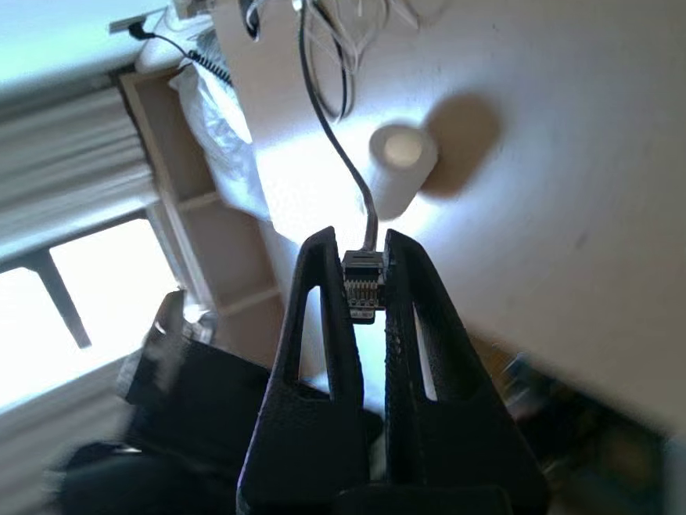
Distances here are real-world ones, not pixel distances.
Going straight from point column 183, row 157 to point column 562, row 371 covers 247cm.
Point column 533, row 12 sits 37cm from the camera.
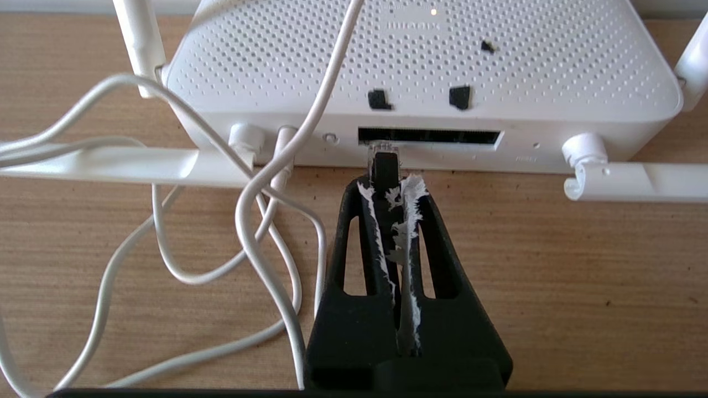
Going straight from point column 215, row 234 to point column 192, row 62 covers 7cm.
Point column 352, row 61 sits 15cm from the camera.
